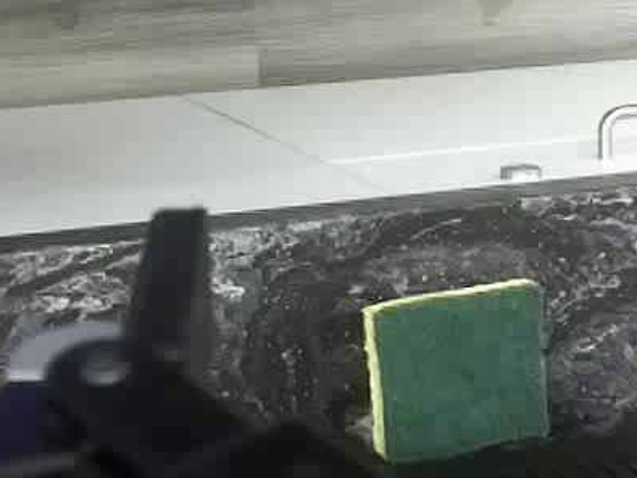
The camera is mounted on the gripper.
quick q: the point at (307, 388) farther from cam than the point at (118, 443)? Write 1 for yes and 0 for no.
1
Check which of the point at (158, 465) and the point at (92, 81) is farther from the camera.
point at (92, 81)
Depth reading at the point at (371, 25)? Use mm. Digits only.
1408
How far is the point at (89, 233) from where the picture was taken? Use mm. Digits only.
502
